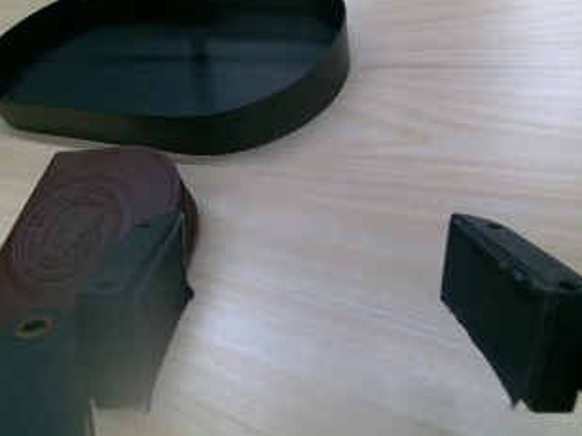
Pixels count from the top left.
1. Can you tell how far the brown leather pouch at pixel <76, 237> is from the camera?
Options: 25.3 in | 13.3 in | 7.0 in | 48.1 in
7.0 in
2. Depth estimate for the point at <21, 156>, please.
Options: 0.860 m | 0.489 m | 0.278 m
0.278 m
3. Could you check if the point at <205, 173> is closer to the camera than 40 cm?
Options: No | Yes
Yes
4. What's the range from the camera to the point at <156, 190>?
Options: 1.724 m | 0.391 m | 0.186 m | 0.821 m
0.186 m
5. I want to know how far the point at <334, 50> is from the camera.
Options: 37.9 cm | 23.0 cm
23.0 cm
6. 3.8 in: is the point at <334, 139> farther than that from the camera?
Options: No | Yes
Yes
